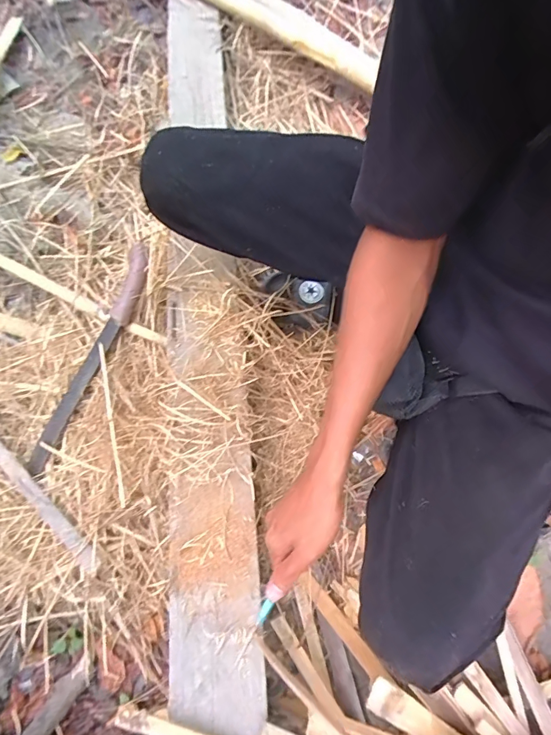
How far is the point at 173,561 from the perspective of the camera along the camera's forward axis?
1.729 feet

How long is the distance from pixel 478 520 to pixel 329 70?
893mm

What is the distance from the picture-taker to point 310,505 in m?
0.391

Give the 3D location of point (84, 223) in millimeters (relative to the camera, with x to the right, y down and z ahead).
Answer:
(-361, -272, 798)

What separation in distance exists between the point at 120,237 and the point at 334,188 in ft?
1.530

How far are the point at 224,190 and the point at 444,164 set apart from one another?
0.281m

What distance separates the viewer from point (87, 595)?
0.604 metres

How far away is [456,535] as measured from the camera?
388 millimetres

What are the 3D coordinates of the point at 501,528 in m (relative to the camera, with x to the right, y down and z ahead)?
(0.207, 0.147, 0.387)

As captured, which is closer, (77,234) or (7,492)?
(7,492)

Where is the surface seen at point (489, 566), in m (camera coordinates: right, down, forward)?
(0.190, 0.176, 0.375)

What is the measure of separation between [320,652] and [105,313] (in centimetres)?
63.3

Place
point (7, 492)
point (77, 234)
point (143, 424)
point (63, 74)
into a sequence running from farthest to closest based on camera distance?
1. point (63, 74)
2. point (77, 234)
3. point (7, 492)
4. point (143, 424)

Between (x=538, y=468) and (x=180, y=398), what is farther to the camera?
(x=180, y=398)

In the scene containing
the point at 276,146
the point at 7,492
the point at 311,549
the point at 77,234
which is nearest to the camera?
the point at 311,549

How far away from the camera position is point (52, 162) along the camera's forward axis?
844mm

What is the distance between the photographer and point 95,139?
2.793 ft

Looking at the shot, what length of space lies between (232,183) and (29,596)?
65.1 centimetres

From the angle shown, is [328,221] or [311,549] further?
[328,221]

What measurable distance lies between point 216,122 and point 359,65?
1.166ft

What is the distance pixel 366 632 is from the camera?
394 millimetres

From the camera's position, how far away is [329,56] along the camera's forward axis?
842 mm

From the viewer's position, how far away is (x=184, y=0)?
785 mm
